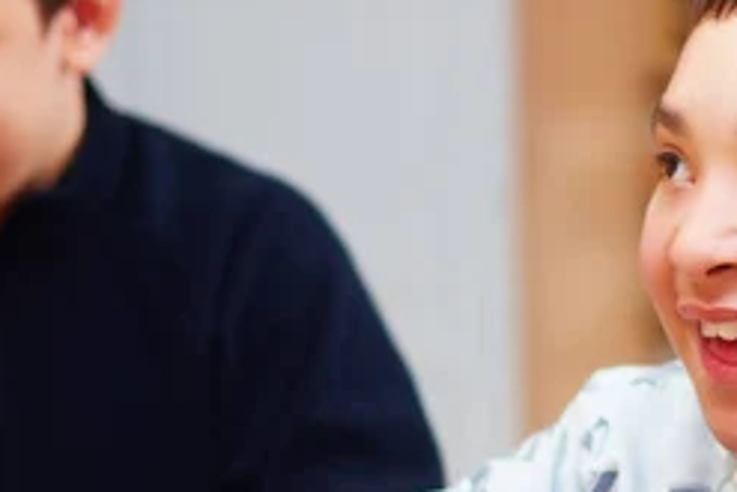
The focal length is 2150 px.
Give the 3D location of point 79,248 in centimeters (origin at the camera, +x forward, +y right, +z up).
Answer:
(166, -22, 0)

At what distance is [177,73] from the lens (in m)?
3.46

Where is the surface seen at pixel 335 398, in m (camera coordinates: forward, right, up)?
(1.52, -0.02, -0.11)

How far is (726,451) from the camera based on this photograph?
1.12 metres

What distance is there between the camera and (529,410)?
3.83 meters

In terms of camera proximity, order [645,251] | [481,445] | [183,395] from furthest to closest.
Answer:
[481,445] → [183,395] → [645,251]

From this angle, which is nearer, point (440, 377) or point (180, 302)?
point (180, 302)

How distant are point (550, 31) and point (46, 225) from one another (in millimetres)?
2686

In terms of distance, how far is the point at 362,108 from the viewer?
3419 mm

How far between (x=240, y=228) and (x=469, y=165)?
69.7 inches

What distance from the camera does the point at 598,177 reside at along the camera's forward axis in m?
4.28

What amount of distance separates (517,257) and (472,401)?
239mm

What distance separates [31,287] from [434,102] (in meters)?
1.80

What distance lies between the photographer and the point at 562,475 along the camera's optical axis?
3.97ft

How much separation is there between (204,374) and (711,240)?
2.29 feet

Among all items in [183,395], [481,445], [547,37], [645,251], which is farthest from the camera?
[547,37]

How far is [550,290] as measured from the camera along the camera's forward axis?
4132 millimetres

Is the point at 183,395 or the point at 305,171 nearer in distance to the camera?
the point at 183,395

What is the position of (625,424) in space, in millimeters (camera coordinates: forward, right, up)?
(1192, 143, -100)

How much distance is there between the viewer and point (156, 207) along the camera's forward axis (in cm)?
166

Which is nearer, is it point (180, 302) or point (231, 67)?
point (180, 302)

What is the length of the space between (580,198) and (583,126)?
14 centimetres

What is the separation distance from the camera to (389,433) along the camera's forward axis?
4.92ft
